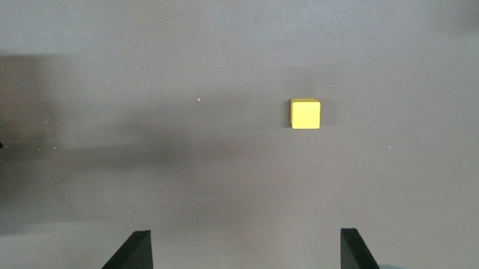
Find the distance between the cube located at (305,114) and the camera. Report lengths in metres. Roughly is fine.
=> around 0.58 metres
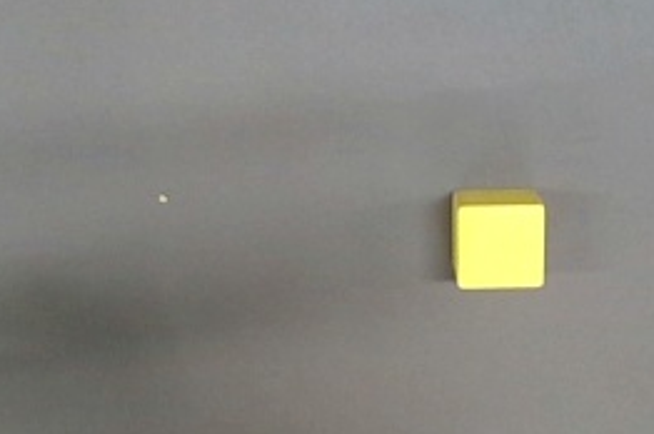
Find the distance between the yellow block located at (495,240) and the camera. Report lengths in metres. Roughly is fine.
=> around 0.55 metres
